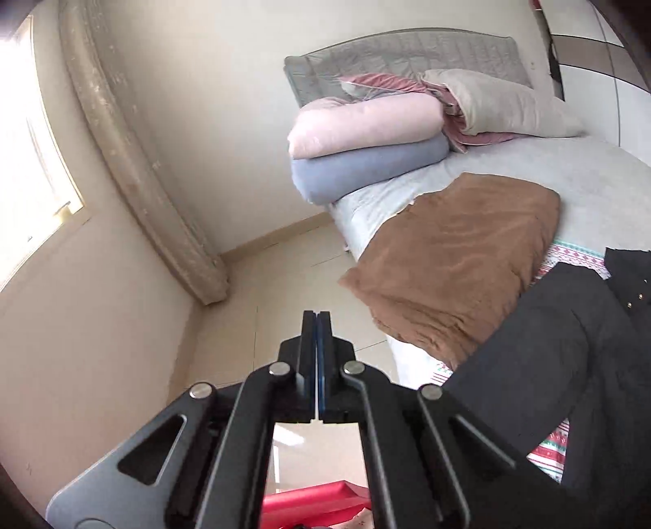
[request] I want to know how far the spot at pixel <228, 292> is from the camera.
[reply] Maybe 136.9 centimeters.
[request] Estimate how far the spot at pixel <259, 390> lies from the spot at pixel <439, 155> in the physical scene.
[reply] That's roughly 99.7 centimeters.
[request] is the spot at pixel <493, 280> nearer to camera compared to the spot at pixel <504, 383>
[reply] No.
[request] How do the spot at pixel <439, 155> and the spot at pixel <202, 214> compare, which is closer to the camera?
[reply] The spot at pixel <439, 155> is closest.
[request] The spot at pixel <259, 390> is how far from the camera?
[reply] The spot at pixel <259, 390> sits about 6.9 centimeters away.
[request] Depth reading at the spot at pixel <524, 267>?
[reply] Maybe 32.2 centimeters.
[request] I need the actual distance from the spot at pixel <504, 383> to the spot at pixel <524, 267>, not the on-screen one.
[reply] Around 22.0 centimeters, point to point.
